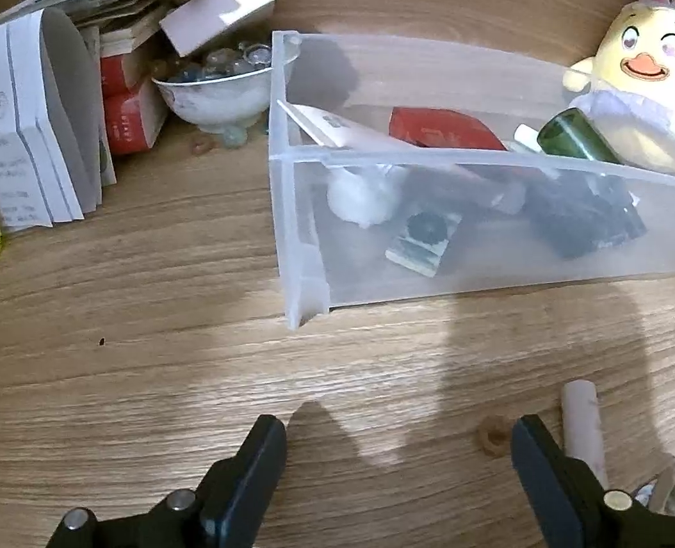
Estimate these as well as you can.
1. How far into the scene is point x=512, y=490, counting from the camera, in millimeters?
Somewhere near 111 mm.
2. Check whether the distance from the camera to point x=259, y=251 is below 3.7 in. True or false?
False
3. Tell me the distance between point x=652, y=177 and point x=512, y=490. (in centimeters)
The distance is about 14.1 cm.
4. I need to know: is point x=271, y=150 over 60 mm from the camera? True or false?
True
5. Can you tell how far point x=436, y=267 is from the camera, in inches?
Its depth is about 6.0 in.
